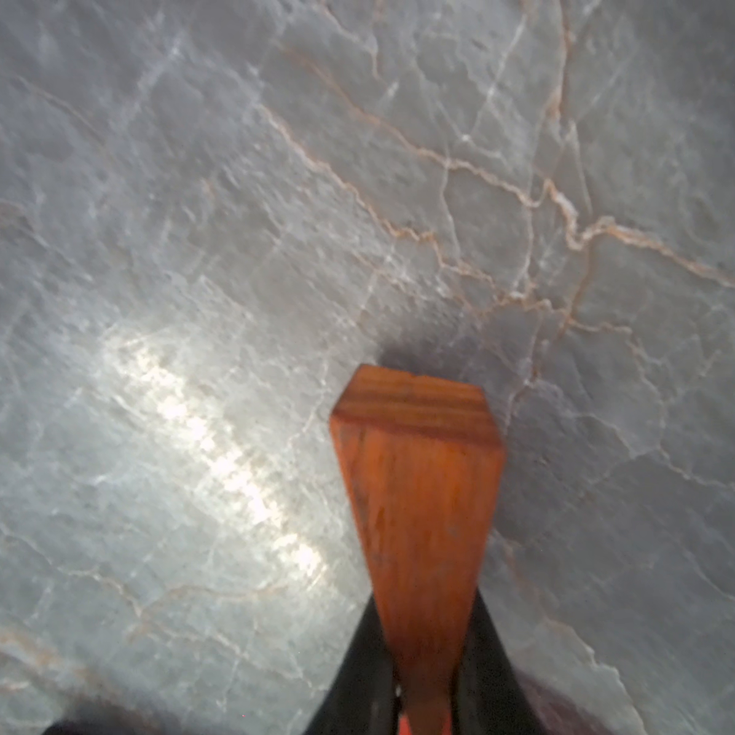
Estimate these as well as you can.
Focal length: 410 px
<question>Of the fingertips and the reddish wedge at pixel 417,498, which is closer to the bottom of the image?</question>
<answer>the fingertips</answer>
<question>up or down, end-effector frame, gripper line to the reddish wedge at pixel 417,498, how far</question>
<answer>0.044 meters up</answer>
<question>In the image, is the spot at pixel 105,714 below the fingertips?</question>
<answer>yes</answer>
